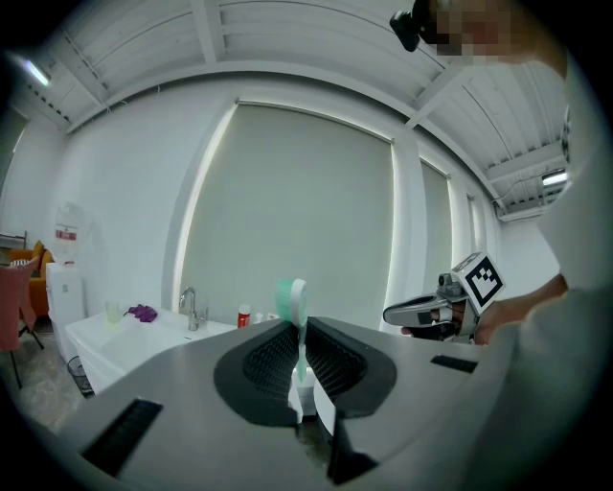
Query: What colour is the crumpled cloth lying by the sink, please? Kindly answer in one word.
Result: Purple
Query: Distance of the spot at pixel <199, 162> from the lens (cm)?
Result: The scene depth at the spot at pixel <199, 162> is 79.2 centimeters.
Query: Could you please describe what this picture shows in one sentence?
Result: A gripper holds a green and white brush-like item in a bright room with a white sink, large covered windows and another gripper device on the right.
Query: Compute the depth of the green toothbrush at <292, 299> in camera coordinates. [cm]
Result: From the viewpoint of this photo, the green toothbrush at <292, 299> is 8.3 centimeters away.
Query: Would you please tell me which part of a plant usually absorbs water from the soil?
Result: A plant's roots usually absorb water from the soil.
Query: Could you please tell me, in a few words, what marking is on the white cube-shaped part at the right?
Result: A black-and-white square code pattern
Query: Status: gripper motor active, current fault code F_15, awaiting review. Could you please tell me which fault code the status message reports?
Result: The reported fault code is F_15.
